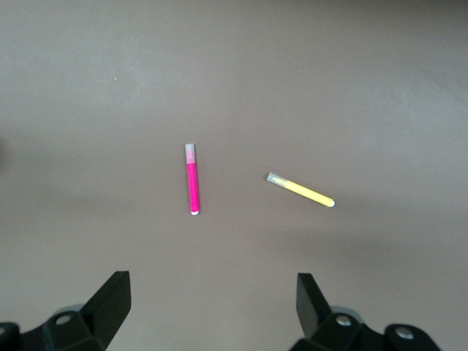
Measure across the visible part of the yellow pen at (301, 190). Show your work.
Physical size ≈ 13.4 cm
Edges: (267, 175), (334, 205)
Size in the image = sqrt((334 - 267)^2 + (205 - 175)^2) = 73 px
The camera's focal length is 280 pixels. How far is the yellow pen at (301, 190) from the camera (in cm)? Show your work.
Distance from the camera = focal length * physical size / size in the image = 280 * 13.4 / 73 = 51.4 cm
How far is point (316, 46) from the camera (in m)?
0.48
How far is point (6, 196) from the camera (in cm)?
55.0
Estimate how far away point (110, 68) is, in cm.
49.7
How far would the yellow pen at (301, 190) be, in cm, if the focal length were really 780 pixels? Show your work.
Distance from the camera = focal length * physical size / size in the image = 780 * 13.4 / 73 = 143.2 cm
